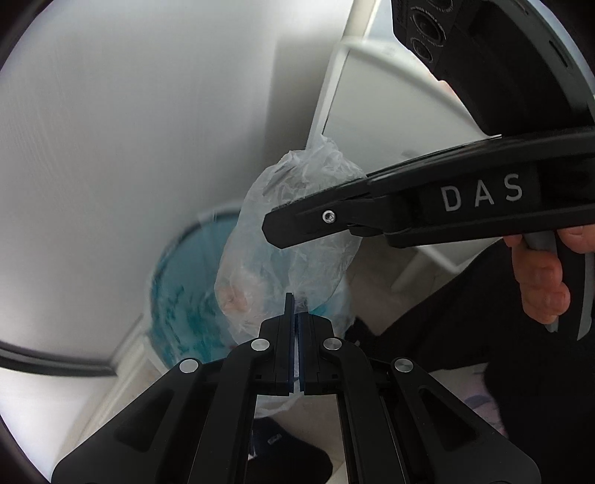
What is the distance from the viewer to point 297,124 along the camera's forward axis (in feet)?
1.78

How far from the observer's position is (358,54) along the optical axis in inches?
8.48

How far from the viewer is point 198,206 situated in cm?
39.5

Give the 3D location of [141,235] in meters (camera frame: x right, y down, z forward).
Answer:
(-0.235, -0.015, 0.288)

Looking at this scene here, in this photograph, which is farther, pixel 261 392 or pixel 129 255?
pixel 129 255

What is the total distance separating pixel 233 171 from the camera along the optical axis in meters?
0.43

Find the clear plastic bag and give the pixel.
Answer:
[296, 269]

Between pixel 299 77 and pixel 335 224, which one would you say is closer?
pixel 335 224

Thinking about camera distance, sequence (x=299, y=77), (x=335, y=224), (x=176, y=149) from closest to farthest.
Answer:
(x=335, y=224)
(x=176, y=149)
(x=299, y=77)

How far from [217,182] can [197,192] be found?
49 millimetres

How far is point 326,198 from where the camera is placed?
0.09m

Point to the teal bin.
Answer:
(179, 290)

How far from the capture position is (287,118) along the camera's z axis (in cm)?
47.3

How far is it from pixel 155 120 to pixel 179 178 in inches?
4.66

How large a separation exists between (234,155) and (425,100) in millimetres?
335

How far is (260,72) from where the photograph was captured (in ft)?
0.94

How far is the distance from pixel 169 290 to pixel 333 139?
0.34 meters

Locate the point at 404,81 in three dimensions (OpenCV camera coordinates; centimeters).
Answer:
(13.8, -20.8, 21.3)

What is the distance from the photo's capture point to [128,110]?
5.96 inches
